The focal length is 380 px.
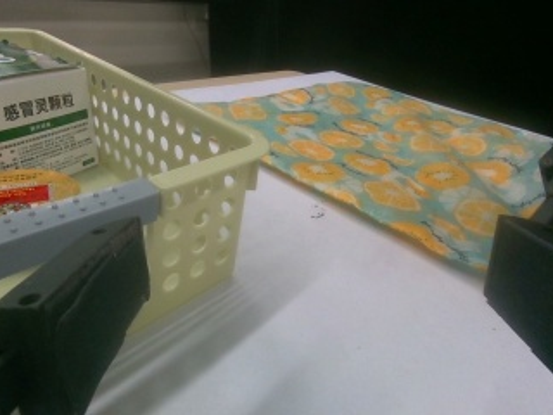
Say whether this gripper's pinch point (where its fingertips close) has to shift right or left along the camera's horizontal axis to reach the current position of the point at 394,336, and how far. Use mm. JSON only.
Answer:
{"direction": "right", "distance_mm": 51}

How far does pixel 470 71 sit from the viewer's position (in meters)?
0.747

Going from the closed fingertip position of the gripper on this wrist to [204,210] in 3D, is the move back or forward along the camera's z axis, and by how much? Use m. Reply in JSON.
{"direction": "forward", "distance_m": 0.052}

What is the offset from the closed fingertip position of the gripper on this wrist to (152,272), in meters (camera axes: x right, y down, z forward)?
(-0.063, 0.020, 0.047)

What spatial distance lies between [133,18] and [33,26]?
0.365 metres

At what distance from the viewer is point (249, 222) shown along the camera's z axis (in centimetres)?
26.2

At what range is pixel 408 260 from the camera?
24.9 centimetres

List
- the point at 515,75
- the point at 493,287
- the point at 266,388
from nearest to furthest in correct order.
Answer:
the point at 493,287 → the point at 266,388 → the point at 515,75

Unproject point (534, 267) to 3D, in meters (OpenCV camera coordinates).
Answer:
(0.051, 0.012, 0.073)

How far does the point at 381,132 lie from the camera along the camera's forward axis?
17.27 inches

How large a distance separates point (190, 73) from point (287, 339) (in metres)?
1.816

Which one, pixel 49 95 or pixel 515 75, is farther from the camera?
pixel 515 75

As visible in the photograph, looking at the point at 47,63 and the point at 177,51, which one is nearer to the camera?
the point at 47,63

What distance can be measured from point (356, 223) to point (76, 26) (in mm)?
1503

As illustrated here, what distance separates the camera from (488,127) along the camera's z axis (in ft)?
1.607

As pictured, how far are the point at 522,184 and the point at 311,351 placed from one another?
0.307 m

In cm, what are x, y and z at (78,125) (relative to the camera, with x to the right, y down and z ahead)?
(-14.1, -5.9, 26.9)

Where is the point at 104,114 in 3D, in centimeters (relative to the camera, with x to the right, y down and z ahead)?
(-12.4, -6.7, 27.1)

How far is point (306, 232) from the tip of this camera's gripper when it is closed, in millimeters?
148

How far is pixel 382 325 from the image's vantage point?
0.199 m

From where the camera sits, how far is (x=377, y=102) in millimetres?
526

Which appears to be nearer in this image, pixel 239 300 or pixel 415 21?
pixel 239 300

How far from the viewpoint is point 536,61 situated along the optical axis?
652 millimetres

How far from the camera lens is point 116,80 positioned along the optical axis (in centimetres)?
24.7

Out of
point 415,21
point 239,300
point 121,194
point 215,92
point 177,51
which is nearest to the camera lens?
point 121,194

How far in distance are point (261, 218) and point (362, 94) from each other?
0.369m

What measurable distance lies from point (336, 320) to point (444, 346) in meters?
0.057
